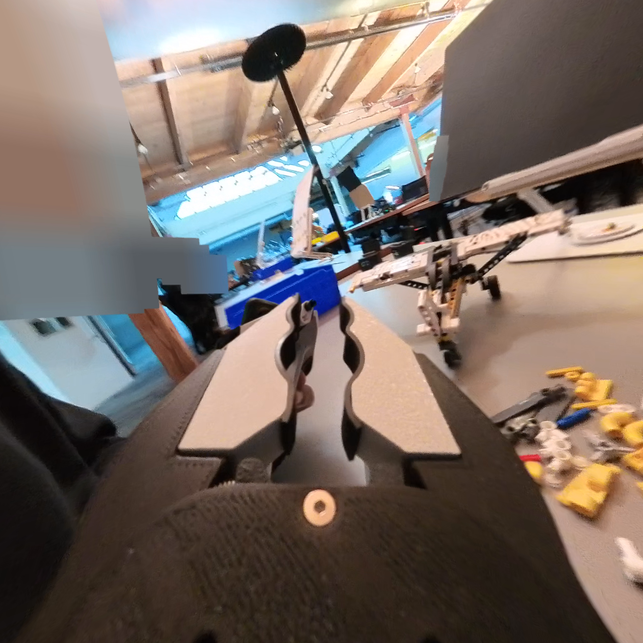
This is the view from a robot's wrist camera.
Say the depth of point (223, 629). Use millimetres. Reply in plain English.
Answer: The camera is separated from point (223, 629) by 37 millimetres.
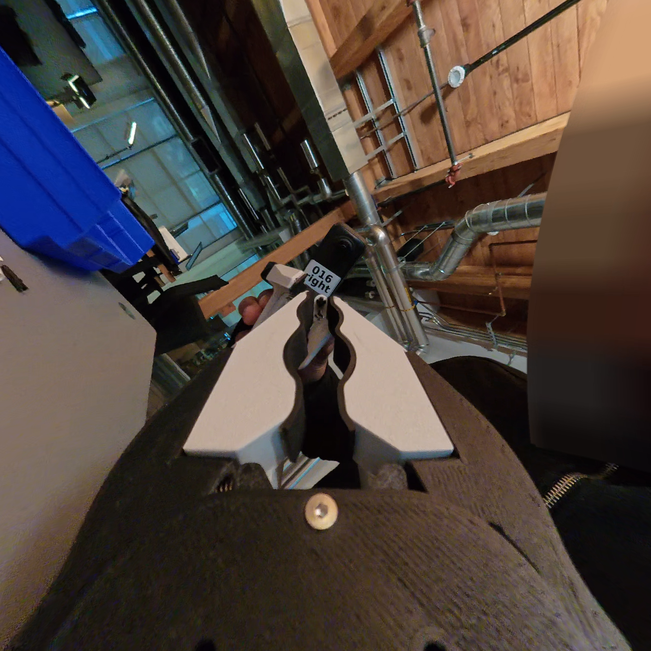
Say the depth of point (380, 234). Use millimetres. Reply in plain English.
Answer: The camera is separated from point (380, 234) by 2658 millimetres.
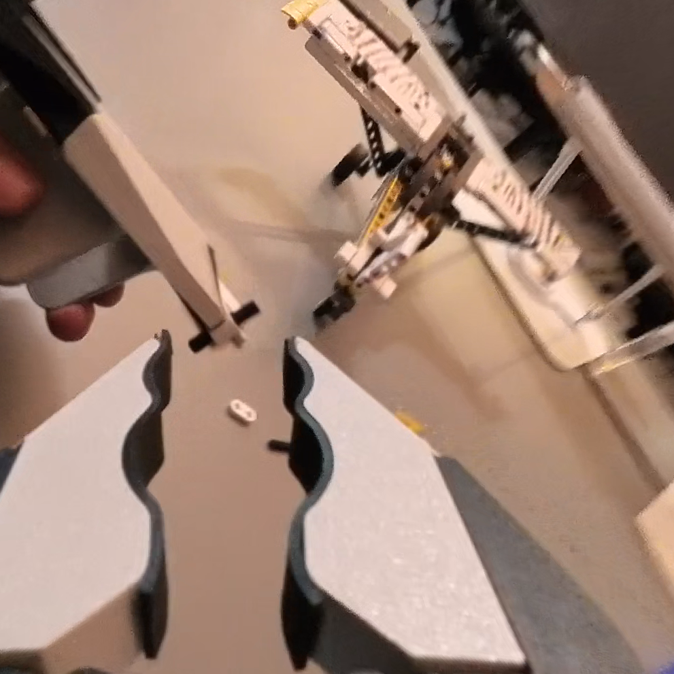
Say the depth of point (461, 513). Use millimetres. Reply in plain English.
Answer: The camera is separated from point (461, 513) by 84 millimetres.
